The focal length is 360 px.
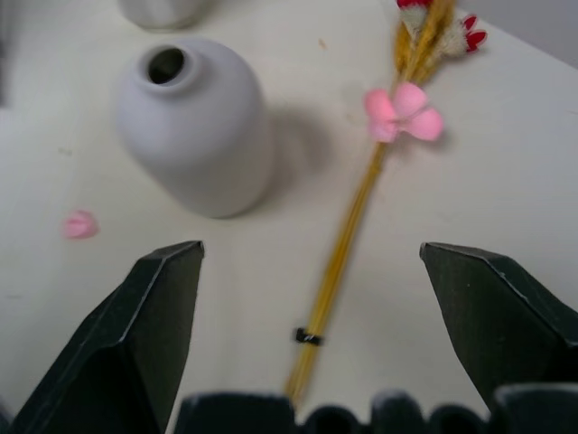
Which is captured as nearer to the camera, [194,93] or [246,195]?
[194,93]

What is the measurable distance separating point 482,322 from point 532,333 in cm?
1.3

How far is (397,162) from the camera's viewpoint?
0.230 metres

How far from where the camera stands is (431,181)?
0.226 metres

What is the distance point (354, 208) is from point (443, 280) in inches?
5.16

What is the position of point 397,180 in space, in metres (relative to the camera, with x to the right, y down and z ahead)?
(0.071, -0.023, 0.226)

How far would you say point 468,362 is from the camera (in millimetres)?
80

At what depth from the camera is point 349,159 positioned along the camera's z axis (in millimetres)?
231

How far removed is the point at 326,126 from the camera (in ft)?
0.779

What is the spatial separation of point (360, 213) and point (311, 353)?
8.8 centimetres

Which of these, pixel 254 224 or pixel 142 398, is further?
pixel 254 224

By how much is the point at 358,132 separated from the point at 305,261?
3.69 inches

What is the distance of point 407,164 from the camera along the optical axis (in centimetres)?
22.9

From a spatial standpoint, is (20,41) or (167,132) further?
(20,41)

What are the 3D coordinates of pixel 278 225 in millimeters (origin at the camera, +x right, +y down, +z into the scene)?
(-5, 6, 218)

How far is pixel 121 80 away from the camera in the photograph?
15.4 cm

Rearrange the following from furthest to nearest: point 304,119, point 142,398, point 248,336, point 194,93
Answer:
point 304,119 > point 248,336 > point 194,93 > point 142,398

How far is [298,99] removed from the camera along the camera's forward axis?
24.3 centimetres

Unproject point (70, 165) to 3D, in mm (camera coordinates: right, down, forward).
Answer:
(-143, -33, 233)

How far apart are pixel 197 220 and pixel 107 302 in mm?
156

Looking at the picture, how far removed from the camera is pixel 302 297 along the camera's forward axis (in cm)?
20.5

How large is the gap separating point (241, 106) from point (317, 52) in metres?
0.128

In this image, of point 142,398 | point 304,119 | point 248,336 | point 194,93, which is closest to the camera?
point 142,398
